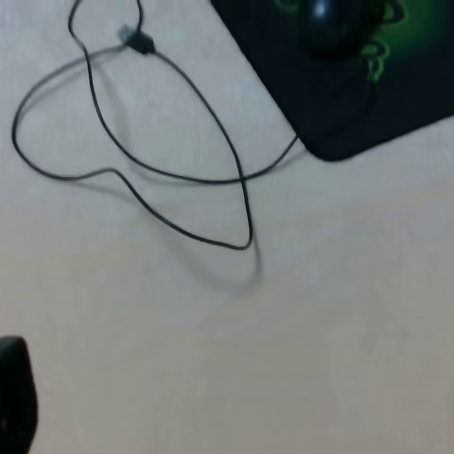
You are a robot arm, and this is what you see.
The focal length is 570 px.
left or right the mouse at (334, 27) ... right
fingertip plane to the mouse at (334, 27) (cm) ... 38
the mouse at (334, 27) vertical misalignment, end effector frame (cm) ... 4 up
